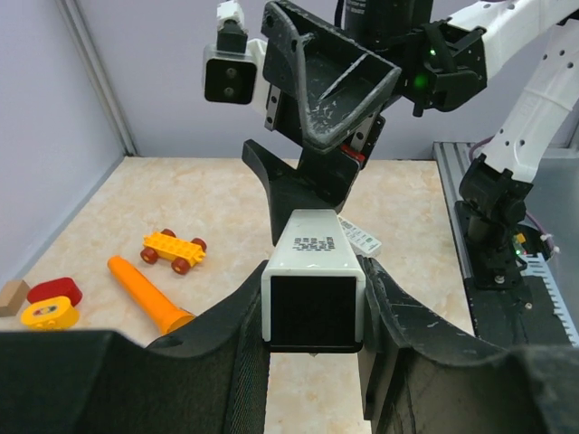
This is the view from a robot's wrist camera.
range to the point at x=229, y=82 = 0.327 m
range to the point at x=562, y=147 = 0.794 m
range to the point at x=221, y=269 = 0.639 m
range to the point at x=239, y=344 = 0.075 m
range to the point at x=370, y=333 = 0.102 m
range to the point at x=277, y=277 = 0.108 m
